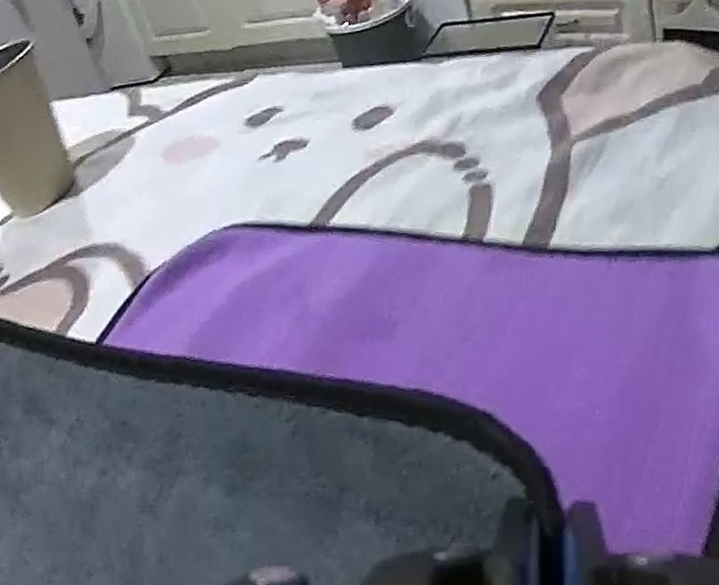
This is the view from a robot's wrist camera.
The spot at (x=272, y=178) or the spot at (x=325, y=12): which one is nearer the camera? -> spot at (x=272, y=178)
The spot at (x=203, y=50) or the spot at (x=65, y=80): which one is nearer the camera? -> spot at (x=65, y=80)
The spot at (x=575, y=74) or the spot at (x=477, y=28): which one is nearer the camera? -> spot at (x=575, y=74)
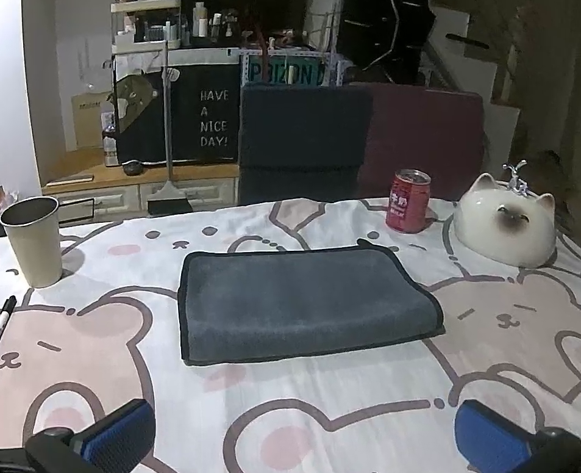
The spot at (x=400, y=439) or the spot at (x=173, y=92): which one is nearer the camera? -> spot at (x=400, y=439)
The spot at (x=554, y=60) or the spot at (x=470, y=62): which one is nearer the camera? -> spot at (x=470, y=62)
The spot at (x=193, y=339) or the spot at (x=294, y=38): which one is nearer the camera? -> spot at (x=193, y=339)
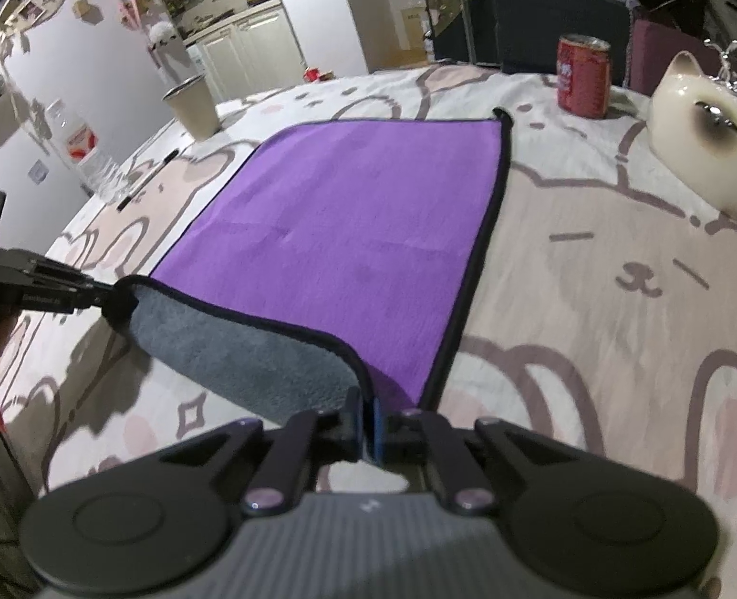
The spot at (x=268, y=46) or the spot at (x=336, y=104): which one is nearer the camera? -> spot at (x=336, y=104)
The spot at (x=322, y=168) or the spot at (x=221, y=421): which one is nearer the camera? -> spot at (x=221, y=421)
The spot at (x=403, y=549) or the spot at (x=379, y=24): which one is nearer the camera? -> spot at (x=403, y=549)
